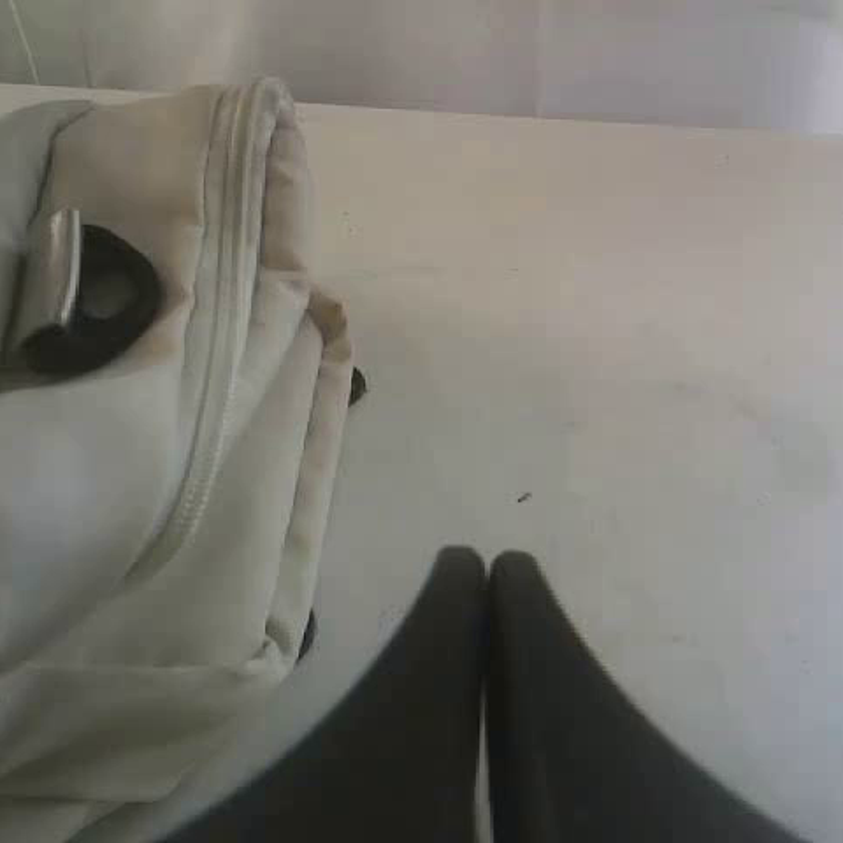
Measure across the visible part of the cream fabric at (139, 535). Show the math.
Physical size ≈ 20.7 cm
Edge pixels: (139, 102), (139, 799)
Size in pixels = 799 - 102 = 697 px
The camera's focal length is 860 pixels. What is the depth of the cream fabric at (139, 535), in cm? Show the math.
Depth = focal length * physical size / size in pixels = 860 * 20.7 / 697 = 25.5 cm
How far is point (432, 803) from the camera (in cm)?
6.3
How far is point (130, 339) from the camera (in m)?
0.233
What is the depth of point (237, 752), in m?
0.261
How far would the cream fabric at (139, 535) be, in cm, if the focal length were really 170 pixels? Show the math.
Depth = focal length * physical size / size in pixels = 170 * 20.7 / 697 = 5.0 cm
